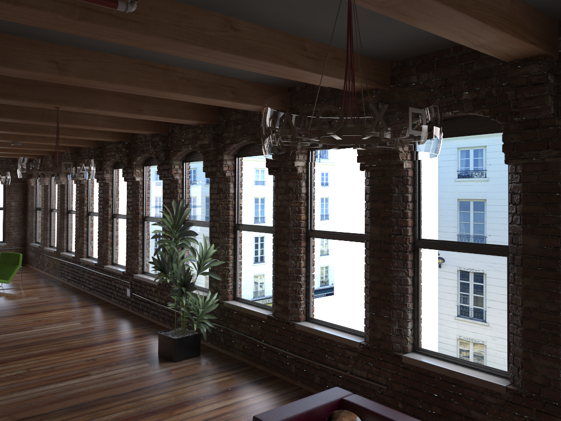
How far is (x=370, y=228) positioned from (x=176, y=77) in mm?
2397

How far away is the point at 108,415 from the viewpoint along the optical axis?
490 centimetres

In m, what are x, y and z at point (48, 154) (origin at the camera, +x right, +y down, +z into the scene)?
(-5.76, -1.41, 12.27)

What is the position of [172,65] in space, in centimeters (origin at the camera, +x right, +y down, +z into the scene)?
(-105, -140, 473)

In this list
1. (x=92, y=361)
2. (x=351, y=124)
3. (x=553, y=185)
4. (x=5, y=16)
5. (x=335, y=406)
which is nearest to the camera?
(x=351, y=124)

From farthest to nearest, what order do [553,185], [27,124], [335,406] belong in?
[27,124], [335,406], [553,185]

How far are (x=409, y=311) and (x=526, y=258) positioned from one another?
4.16ft

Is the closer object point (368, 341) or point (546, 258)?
point (546, 258)

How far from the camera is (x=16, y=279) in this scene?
1256 cm

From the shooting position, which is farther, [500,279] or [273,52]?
[500,279]

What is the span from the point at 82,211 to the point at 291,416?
918cm

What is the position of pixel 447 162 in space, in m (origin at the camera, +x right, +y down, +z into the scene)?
(1.50, -0.43, 4.41)

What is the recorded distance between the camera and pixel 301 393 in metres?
5.45

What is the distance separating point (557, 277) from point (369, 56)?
7.69 feet

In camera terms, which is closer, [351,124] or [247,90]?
[351,124]

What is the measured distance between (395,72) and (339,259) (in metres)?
2.05

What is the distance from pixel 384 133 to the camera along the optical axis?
1842 millimetres

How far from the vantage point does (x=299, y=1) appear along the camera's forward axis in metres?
3.14

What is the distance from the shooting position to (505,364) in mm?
4037

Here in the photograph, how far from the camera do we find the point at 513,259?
3.85 meters

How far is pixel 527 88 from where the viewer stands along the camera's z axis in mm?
3454

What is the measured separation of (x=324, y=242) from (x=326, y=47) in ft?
7.57

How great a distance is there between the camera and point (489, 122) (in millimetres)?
4065
